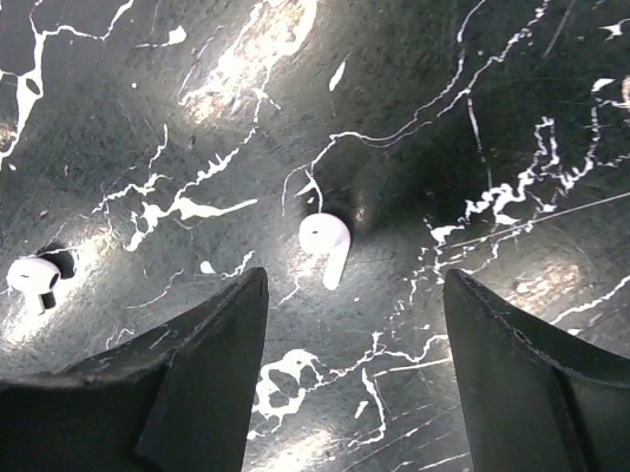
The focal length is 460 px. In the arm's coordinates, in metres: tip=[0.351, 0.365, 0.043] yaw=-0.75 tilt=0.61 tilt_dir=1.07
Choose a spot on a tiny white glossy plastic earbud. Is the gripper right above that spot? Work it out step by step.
Tiny white glossy plastic earbud: at (325, 235)
Where the gripper would land: (365, 245)
Gap right in the picture ≈ -0.013 m
Gap up in the picture ≈ 0.007 m
Picture right, in the arm's axes = (cos(yaw), sin(yaw)) = (cos(-0.75), sin(-0.75)) = (0.732, -0.682)
Picture up, in the arm's axes = (-sin(yaw), cos(yaw)) = (0.682, 0.732)
Move = gap right × picture right + gap up × picture up = -0.013 × (0.732, -0.682) + 0.007 × (0.682, 0.732) = (-0.005, 0.014) m
New position = tip + move = (0.351, 0.365) + (-0.005, 0.014) = (0.346, 0.379) m
Length of the move = √((-0.005)² + 0.014²) = 0.015 m
Lined up (within 0.02 m)? 0.015 < 0.02, so yes
